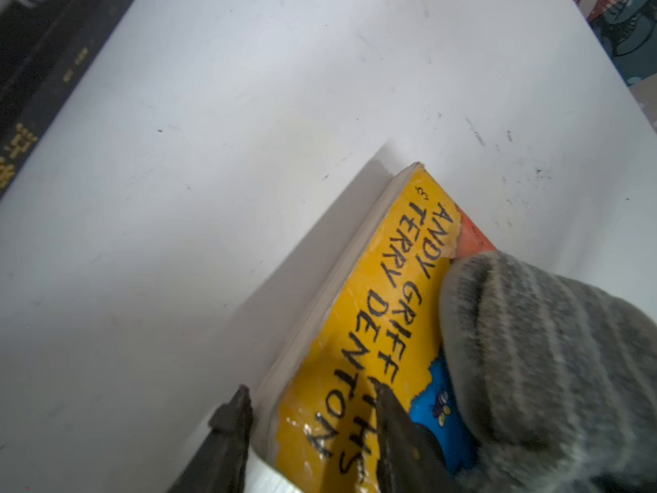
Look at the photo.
**When you look at this picture and think about how far things are from the camera, which would you say is nearer, the spot at pixel (460, 96) or the grey striped cloth at (559, 363)?**
The grey striped cloth at (559, 363).

**What distance is the spot at pixel (249, 178) from the camera at?**
12.2 cm.

**What depth would a depth sensor at the camera report for the spot at pixel (245, 227)?**
11.9 cm.

**I'm trying to tell which is farther from the camera, the spot at pixel (104, 403) or the spot at pixel (223, 97).**
The spot at pixel (223, 97).

**Depth to the spot at pixel (171, 180), please.**
10.8 cm.

